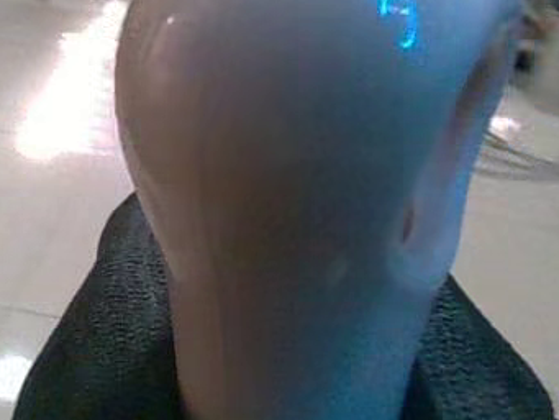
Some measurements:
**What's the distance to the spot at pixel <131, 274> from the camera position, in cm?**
6 centimetres

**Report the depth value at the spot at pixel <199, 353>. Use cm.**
6 centimetres

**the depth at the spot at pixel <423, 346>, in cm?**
7 centimetres

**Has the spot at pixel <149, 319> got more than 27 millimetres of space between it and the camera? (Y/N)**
Y

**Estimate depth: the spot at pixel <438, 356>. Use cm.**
7 centimetres

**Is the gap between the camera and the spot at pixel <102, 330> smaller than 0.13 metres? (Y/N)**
Y

